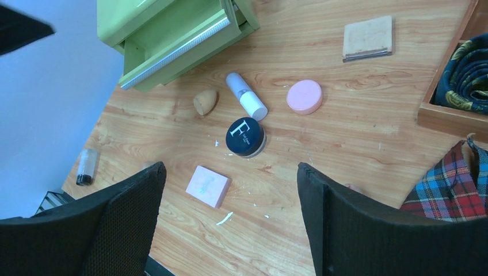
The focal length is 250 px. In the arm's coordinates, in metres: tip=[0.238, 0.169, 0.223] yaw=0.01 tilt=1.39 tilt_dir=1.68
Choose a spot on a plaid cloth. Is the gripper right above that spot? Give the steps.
Plaid cloth: pixel (446, 198)
Spot straight below the gripper: (319, 222)
Error right in the picture ≈ 0.131 m
Error up in the picture ≈ 0.008 m
Picture right, in the arm's axes = (cos(yaw), sin(yaw)) = (cos(0.01), sin(0.01)) = (1.000, 0.010)
Picture up, in the arm's axes = (-sin(yaw), cos(yaw)) = (-0.010, 1.000)
Move = error right · picture right + error up · picture up = 0.131 · (1.000, 0.010) + 0.008 · (-0.010, 1.000) = (0.131, 0.009) m
Goal = tip + move = (0.238, 0.169) + (0.131, 0.009) = (0.369, 0.178) m
Length of the move = √(0.131² + 0.009²) = 0.131 m
Lined up (within 0.02 m)? 0.131 ≥ 0.02, so no
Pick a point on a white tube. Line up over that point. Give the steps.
White tube: pixel (244, 94)
Spot straight below the gripper: (319, 222)
Error right in the picture ≈ -0.088 m
Error up in the picture ≈ 0.212 m
Picture right, in the arm's axes = (cos(yaw), sin(yaw)) = (cos(0.01), sin(0.01)) = (1.000, 0.010)
Picture up, in the arm's axes = (-sin(yaw), cos(yaw)) = (-0.010, 1.000)
Move = error right · picture right + error up · picture up = -0.088 · (1.000, 0.010) + 0.212 · (-0.010, 1.000) = (-0.090, 0.211) m
Goal = tip + move = (0.238, 0.169) + (-0.090, 0.211) = (0.148, 0.380) m
Length of the move = √((-0.090)² + 0.211²) = 0.229 m
Already lined up (within 0.02 m)? 0.229 ≥ 0.02, so no
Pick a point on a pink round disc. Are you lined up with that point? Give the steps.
Pink round disc: pixel (304, 97)
Spot straight below the gripper: (319, 222)
Error right in the picture ≈ 0.008 m, ignoring height (the point only appears left of the landing spot because of the viewpoint)
Error up in the picture ≈ 0.180 m
Picture right, in the arm's axes = (cos(yaw), sin(yaw)) = (cos(0.01), sin(0.01)) = (1.000, 0.010)
Picture up, in the arm's axes = (-sin(yaw), cos(yaw)) = (-0.010, 1.000)
Move = error right · picture right + error up · picture up = 0.008 · (1.000, 0.010) + 0.180 · (-0.010, 1.000) = (0.006, 0.180) m
Goal = tip + move = (0.238, 0.169) + (0.006, 0.180) = (0.244, 0.349) m
Length of the move = √(0.006² + 0.180²) = 0.180 m
Lined up (within 0.02 m)? 0.180 ≥ 0.02, so no
